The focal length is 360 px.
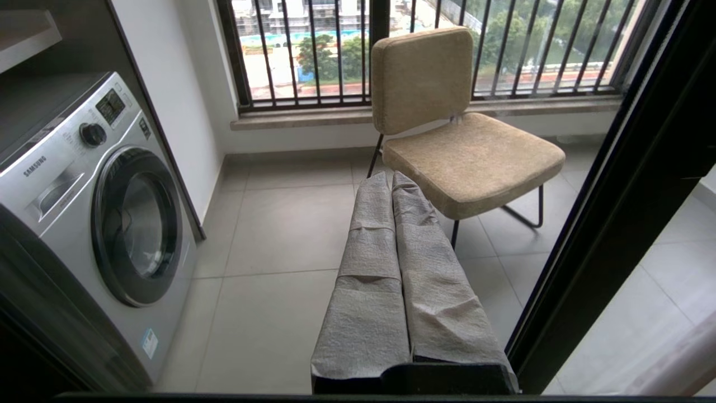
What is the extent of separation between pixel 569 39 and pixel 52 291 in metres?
2.387

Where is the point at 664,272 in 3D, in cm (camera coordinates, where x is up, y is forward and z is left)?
(-23.8, 147.8, -124.3)

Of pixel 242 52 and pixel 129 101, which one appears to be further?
pixel 242 52

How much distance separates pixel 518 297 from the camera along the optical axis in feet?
4.646

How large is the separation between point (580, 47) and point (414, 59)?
44.80 inches

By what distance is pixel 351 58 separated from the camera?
192.8 cm

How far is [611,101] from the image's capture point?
6.871 ft

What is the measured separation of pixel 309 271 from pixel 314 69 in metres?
1.083

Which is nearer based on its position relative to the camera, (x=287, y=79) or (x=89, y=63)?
(x=89, y=63)

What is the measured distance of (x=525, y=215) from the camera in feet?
5.756

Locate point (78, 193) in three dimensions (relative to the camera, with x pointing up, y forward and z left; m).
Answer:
(0.045, 0.840, 0.635)

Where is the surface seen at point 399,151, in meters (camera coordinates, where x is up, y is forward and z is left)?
(0.251, 1.520, -0.174)

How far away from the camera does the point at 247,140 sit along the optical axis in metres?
2.039

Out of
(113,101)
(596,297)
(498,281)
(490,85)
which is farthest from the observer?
(490,85)

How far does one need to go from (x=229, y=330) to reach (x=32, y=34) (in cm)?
106.0

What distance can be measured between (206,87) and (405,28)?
1040 mm

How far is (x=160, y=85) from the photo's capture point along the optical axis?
1.351 meters

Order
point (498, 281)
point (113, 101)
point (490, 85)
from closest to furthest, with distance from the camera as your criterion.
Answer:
1. point (113, 101)
2. point (498, 281)
3. point (490, 85)

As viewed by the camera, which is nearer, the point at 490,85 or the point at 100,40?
the point at 100,40

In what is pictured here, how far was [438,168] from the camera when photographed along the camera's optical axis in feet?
4.593

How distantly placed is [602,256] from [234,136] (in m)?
1.880

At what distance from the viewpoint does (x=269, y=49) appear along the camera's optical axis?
1851 mm

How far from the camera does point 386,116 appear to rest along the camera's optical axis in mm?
1528
